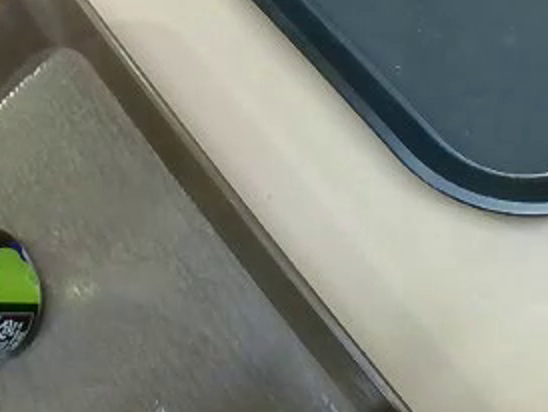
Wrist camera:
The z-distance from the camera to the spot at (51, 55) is 28 cm.
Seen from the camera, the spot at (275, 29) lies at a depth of 26 cm.
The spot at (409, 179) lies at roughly 24 cm from the camera.
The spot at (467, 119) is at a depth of 24 cm.
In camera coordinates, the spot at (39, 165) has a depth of 28 cm.
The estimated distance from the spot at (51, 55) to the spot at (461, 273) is 18 cm.
